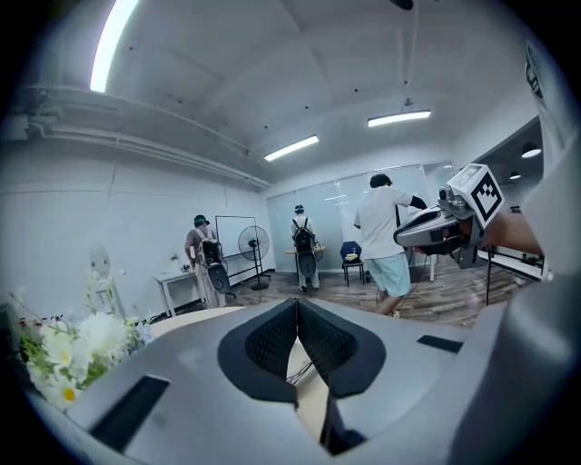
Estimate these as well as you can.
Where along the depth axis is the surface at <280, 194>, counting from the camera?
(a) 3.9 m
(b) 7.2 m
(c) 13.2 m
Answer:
a
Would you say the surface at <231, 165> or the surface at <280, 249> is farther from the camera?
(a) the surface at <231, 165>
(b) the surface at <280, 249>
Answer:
b
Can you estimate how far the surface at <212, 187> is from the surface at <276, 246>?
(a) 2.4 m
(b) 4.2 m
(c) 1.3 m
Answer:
a
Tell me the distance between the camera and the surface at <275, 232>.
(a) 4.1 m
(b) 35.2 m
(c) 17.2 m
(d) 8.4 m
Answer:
a
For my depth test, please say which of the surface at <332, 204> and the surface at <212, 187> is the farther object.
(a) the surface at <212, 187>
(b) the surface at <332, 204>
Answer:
b
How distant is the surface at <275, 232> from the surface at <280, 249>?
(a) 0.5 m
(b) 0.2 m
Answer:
a
